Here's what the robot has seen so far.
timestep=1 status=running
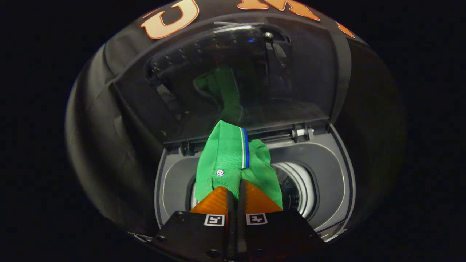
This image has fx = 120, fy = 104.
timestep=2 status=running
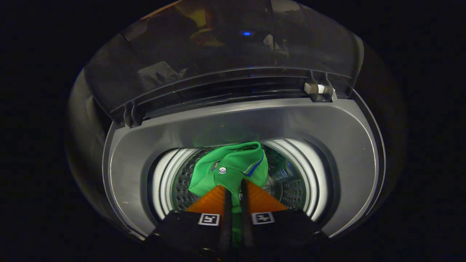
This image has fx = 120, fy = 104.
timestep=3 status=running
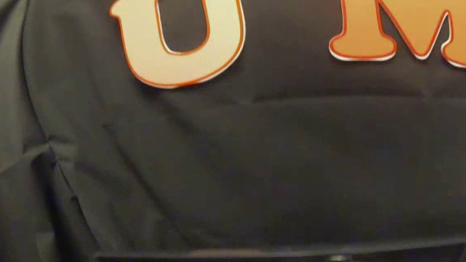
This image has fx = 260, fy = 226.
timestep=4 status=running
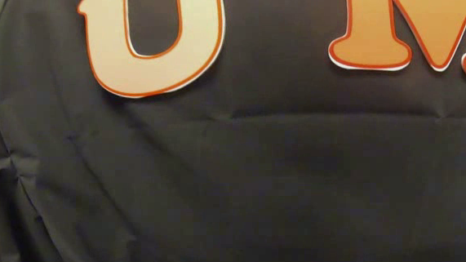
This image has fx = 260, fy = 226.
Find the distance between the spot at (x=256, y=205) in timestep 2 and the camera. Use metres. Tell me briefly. About 0.083 m from the camera.
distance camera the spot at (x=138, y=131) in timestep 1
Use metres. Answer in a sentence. The depth is 0.481 m.
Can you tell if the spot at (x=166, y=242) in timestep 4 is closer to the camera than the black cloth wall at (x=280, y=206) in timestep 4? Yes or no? no
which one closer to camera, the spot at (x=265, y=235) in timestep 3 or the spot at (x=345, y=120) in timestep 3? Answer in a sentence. The nearer one is the spot at (x=345, y=120) in timestep 3.
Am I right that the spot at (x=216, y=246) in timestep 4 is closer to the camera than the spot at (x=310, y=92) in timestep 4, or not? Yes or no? no
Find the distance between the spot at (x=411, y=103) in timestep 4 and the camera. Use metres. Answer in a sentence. I'd estimate 0.325 m.
